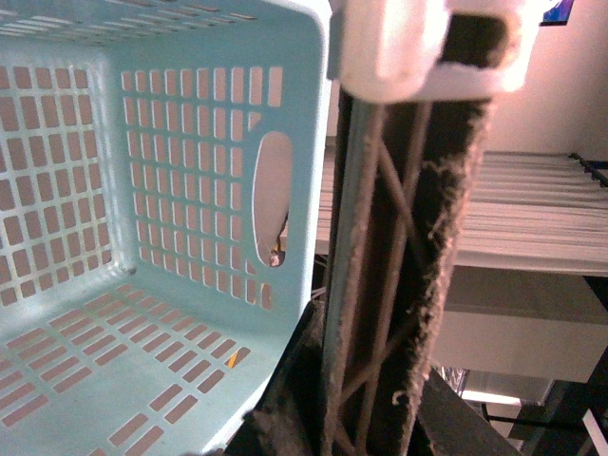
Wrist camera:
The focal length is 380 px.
- point (169, 178) depth from viewpoint: 32.8 cm
- point (157, 61) depth from viewpoint: 28.5 cm
- the basket located at (219, 123) depth from viewpoint: 28.5 cm
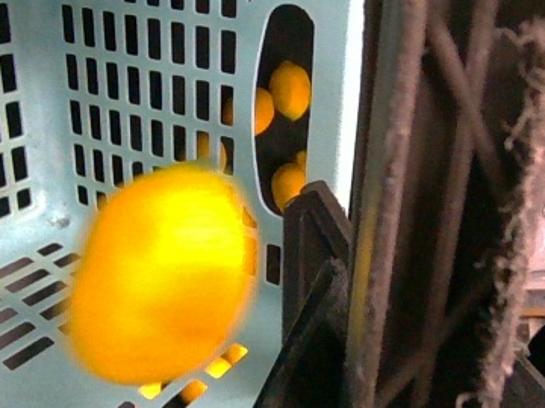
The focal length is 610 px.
- point (59, 216) depth from viewpoint: 38.2 cm
- the brown handle located at (470, 159) depth from viewpoint: 6.1 cm
- point (146, 20) depth from viewpoint: 29.7 cm
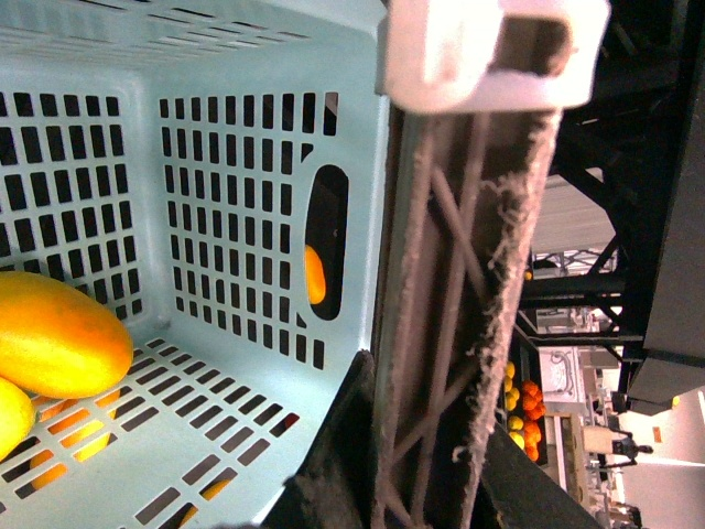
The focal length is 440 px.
- the mango located at (55, 336) depth from viewpoint: 24.7 cm
- point (73, 460) depth from viewpoint: 25.0 cm
- point (368, 140) depth from viewpoint: 22.4 cm
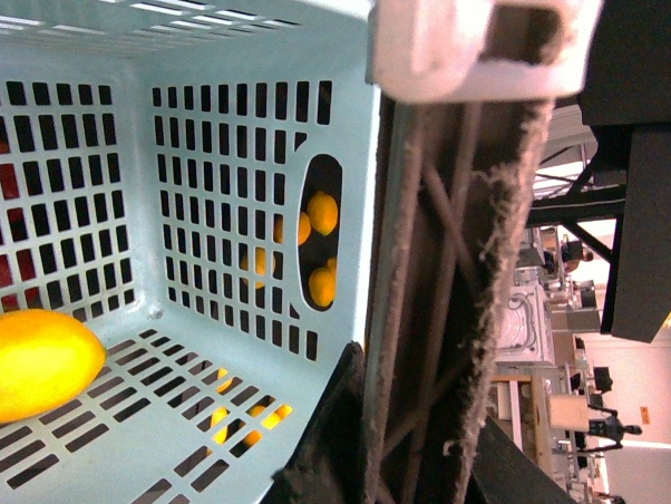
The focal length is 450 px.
- point (39, 336) depth from viewpoint: 24.2 cm
- point (171, 321) depth from viewpoint: 36.2 cm
- point (145, 250) depth from viewpoint: 34.8 cm
